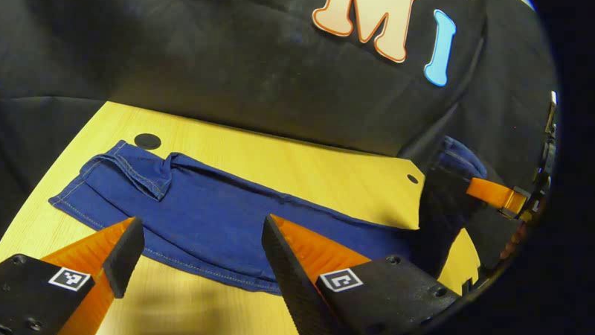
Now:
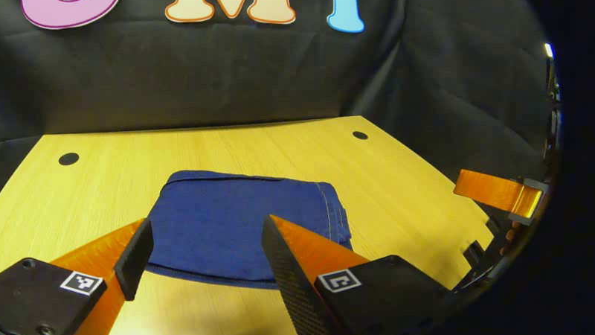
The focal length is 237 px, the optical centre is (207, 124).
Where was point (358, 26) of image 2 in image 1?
[443, 81]
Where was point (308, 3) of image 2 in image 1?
[416, 48]
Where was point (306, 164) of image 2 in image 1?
[376, 197]
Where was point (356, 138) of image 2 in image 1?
[410, 180]
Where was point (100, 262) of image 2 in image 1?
on the gripper
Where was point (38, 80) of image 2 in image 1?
[132, 37]
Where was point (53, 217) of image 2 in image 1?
hidden
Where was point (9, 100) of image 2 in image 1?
[79, 50]
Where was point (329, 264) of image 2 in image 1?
on the gripper
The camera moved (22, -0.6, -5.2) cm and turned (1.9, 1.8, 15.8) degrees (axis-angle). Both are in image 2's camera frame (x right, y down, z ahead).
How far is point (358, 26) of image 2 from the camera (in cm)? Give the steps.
In image 1: (443, 81)
Lens distortion: too large to triangulate
Estimated depth ≈ 58.1 cm
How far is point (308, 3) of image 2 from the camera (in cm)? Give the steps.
In image 1: (416, 48)
Lens distortion: too large to triangulate
Estimated depth ≈ 52.6 cm
